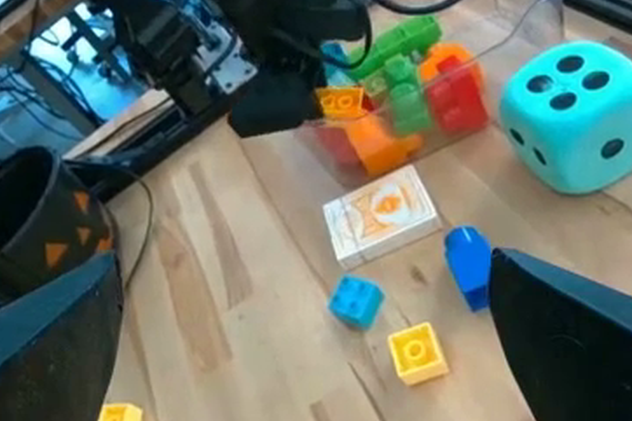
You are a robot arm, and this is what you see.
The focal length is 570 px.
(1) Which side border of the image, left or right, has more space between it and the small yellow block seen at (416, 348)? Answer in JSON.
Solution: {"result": "left"}
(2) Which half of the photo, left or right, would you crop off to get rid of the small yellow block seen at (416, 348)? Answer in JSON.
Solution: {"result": "right"}
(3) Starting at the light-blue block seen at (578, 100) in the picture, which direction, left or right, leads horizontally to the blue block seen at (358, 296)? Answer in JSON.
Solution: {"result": "left"}
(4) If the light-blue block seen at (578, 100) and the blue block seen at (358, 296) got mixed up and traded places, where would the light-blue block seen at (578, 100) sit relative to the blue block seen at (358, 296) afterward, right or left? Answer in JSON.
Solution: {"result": "left"}
